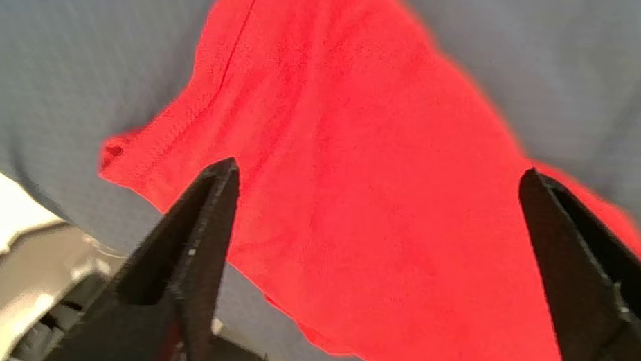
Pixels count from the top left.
How far is the red cloth at (340, 150) from where the picture was taken? Round it. Answer: 9 inches
If you stretched a string from pixel (245, 262) straight to the red cloth at (340, 150), how long would it be? Round it. Answer: 3 inches
What is the Euclidean distance between pixel (147, 180) and pixel (521, 341)? Round it. Answer: 8 inches
From where this photo was taken, how far away is pixel (521, 341)? Round it. Answer: 9 inches
What distance separates pixel (233, 98) from the camera? Round it. Answer: 8 inches
What's the camera depth reading for pixel (485, 267)? Round it. Answer: 9 inches
